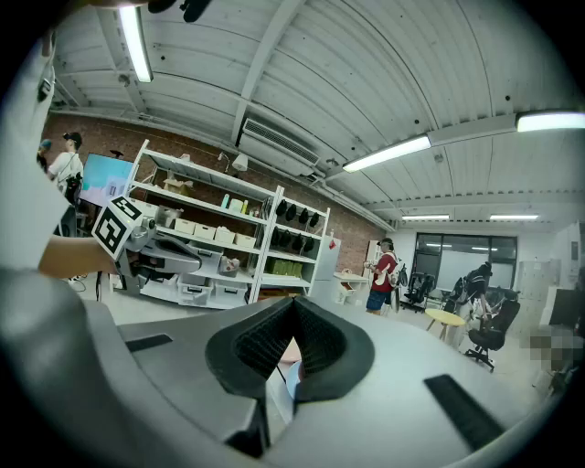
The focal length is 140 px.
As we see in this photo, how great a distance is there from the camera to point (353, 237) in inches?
159.21

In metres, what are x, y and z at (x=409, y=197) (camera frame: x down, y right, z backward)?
(-0.790, 2.963, -2.880)

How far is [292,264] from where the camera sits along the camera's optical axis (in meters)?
2.478

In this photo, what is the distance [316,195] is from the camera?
3300 millimetres

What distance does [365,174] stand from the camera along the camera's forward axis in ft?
8.628

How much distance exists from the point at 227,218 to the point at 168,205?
102.7 centimetres

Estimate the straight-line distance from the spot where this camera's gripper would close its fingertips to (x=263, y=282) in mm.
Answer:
2047

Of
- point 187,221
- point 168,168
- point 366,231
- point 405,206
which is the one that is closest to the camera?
point 187,221

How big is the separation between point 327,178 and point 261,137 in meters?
1.554

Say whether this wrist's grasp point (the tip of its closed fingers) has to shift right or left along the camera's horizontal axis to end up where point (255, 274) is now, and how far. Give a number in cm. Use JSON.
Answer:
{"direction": "left", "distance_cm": 51.5}

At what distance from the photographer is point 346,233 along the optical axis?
3889 mm

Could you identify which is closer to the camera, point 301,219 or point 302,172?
point 301,219

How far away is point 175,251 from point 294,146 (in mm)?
2287

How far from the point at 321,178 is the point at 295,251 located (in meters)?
1.617

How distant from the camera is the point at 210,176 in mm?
1805

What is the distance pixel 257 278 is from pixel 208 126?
282.6 centimetres

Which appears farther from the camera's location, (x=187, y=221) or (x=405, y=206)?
(x=405, y=206)

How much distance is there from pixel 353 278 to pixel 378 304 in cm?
122.3

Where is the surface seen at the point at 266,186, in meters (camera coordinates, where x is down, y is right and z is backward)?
(-0.841, -0.511, -2.687)

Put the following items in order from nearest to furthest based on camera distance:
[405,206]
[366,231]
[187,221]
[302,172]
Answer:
[187,221] < [302,172] < [405,206] < [366,231]

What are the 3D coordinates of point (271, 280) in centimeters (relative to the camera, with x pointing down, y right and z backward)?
(79.5, -31.3, -207.9)

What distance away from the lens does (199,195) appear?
6.955 ft

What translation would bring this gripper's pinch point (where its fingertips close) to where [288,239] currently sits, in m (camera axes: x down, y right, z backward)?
(0.096, -0.049, -1.966)

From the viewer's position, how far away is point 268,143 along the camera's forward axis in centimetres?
202.6

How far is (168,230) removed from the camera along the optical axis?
4.447ft

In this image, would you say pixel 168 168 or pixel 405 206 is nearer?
pixel 168 168

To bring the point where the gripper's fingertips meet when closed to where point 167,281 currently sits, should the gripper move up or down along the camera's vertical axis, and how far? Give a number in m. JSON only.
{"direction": "down", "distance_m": 0.591}
